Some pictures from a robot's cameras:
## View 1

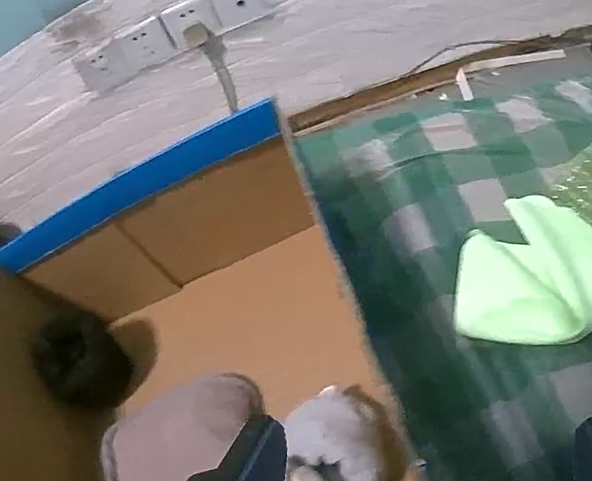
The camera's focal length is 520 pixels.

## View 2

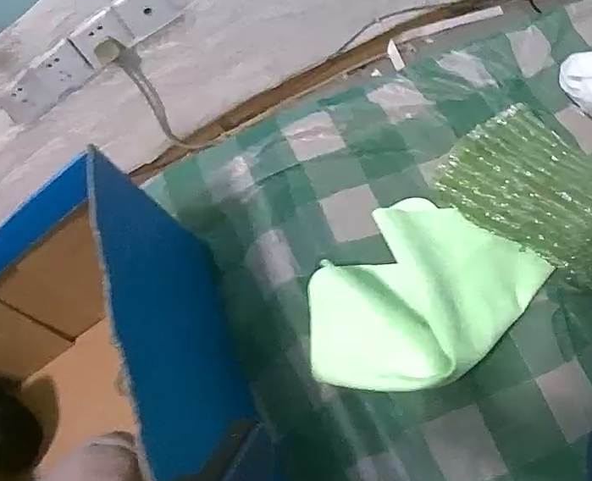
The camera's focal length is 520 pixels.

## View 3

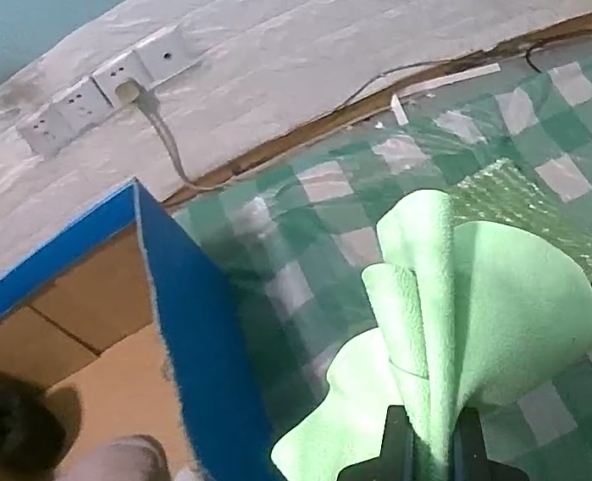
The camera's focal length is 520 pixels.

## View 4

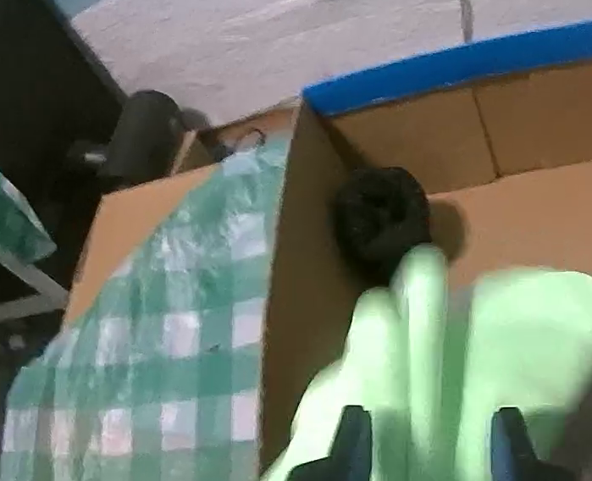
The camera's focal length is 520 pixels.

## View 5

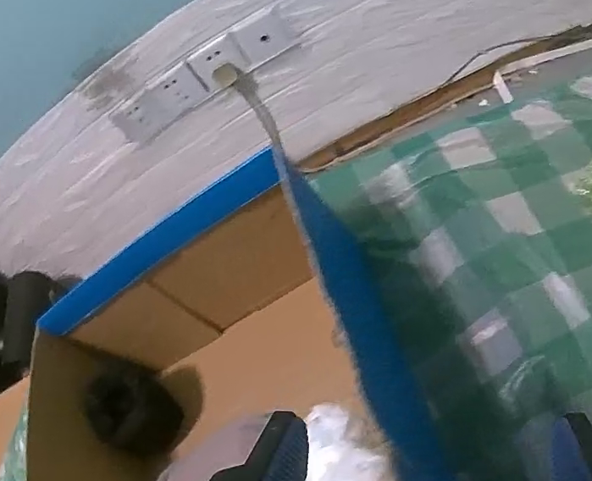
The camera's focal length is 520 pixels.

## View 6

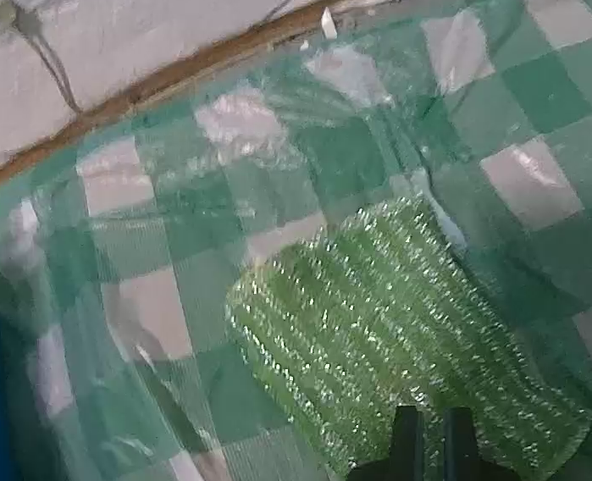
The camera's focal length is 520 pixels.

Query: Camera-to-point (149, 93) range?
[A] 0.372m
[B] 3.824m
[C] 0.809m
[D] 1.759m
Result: [C]
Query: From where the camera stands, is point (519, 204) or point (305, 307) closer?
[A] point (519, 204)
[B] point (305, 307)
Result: [B]
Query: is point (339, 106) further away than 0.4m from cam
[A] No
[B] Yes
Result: [A]
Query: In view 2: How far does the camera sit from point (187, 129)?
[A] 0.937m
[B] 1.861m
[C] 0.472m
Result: [A]
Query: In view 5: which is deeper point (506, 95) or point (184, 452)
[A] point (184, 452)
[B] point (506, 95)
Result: [B]
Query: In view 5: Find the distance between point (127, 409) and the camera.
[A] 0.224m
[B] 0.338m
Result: [B]
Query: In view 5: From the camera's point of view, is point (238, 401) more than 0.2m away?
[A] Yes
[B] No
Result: [A]
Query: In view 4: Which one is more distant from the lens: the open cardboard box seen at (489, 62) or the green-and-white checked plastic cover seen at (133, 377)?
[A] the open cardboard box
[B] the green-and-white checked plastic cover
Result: [B]
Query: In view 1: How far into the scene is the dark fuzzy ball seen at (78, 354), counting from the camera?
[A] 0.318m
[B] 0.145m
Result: [A]
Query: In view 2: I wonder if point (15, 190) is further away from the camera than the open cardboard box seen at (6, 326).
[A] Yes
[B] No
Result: [A]
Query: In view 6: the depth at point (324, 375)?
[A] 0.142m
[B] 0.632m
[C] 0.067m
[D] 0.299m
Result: [A]
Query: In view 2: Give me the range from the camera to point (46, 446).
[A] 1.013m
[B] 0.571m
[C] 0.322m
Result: [C]
